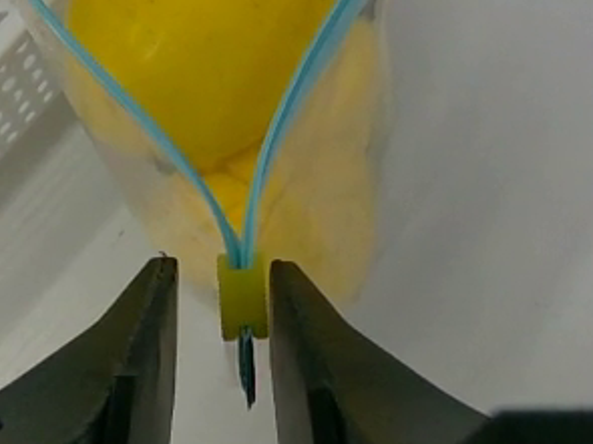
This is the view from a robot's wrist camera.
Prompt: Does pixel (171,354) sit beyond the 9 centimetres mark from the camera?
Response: Yes

